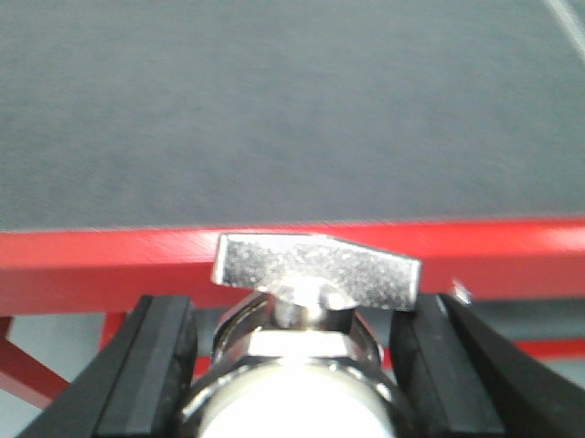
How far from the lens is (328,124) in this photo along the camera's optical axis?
1.573 ft

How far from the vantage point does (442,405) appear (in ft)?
0.24

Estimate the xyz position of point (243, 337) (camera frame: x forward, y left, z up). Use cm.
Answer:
(9.8, 1.0, -2.9)

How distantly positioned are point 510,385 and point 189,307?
65 mm

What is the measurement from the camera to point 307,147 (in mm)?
458

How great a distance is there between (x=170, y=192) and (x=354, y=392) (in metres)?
0.36

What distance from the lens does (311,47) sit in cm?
56.8

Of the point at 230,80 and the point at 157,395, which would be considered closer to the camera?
the point at 157,395

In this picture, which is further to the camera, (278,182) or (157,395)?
(278,182)

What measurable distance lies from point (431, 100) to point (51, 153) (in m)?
0.40

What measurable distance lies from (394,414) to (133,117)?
45.7cm

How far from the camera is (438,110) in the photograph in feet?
1.63

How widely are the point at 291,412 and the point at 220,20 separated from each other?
60.2 cm

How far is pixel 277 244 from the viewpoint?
0.336ft

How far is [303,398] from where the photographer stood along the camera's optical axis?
3.01 inches

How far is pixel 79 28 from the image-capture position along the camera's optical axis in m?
0.58

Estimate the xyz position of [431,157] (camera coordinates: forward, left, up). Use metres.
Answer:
(0.452, -0.139, 0.047)

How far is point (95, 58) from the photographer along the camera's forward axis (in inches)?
21.35

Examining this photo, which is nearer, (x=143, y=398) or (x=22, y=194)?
(x=143, y=398)

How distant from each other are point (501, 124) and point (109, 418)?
49.9 centimetres

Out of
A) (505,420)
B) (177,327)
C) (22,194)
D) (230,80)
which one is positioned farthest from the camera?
(230,80)

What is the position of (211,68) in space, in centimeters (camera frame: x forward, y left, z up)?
(53.7, 9.5, 16.0)

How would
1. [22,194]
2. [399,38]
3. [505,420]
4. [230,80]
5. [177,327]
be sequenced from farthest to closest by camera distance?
[399,38], [230,80], [22,194], [177,327], [505,420]
